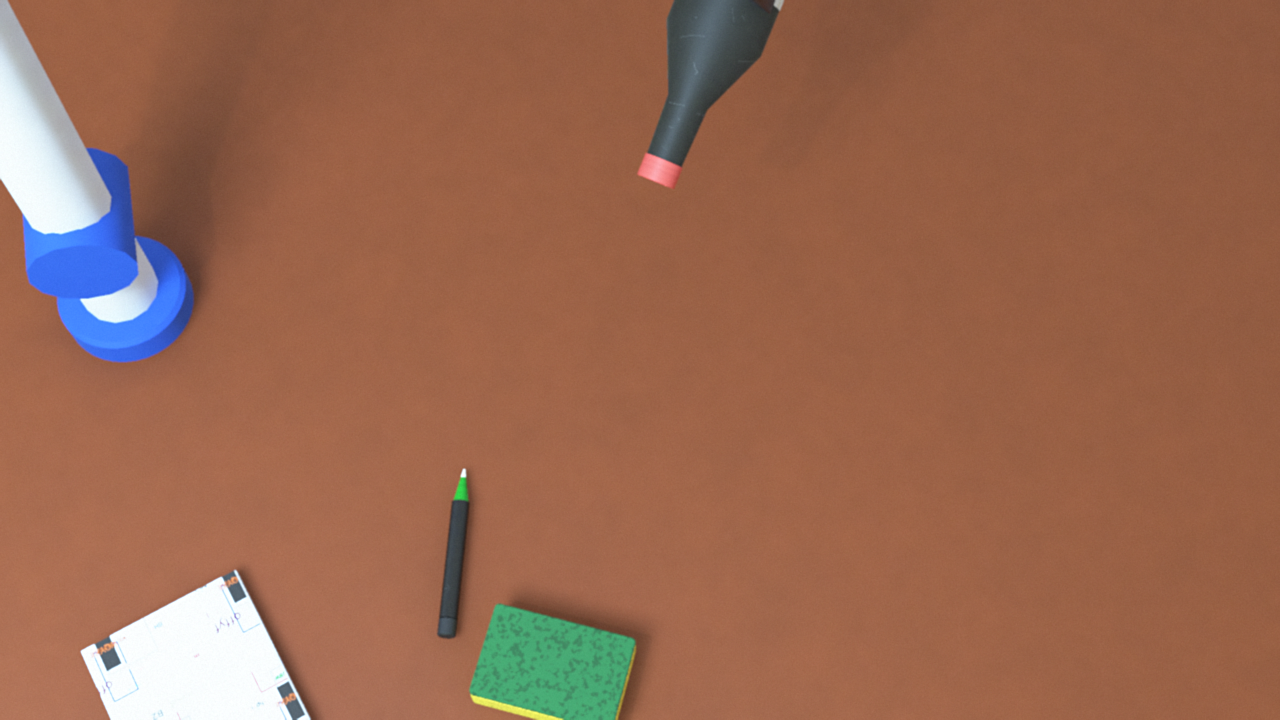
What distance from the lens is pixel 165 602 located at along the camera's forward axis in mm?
1284

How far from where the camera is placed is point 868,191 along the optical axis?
4.760 feet

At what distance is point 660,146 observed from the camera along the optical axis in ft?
3.870

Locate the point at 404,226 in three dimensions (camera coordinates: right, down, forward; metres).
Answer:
(-0.213, -0.120, 1.433)

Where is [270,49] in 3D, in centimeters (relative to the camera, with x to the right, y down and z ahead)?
(-35.2, -29.6, 151.4)

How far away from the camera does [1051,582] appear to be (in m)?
1.295

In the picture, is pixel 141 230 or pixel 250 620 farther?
pixel 141 230

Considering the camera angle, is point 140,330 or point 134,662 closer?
point 134,662

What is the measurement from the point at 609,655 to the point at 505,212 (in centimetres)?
42.9

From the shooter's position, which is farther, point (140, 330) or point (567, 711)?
point (140, 330)

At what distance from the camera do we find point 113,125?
147.7cm

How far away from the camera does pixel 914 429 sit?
4.434ft

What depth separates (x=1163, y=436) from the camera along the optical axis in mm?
1350

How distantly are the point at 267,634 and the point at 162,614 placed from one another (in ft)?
0.283

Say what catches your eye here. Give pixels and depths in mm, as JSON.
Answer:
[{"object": "marker", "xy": [454, 562], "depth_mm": 1284}]

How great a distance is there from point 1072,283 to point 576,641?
549 millimetres

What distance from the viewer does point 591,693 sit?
1222 millimetres

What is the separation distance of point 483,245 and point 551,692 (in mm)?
418
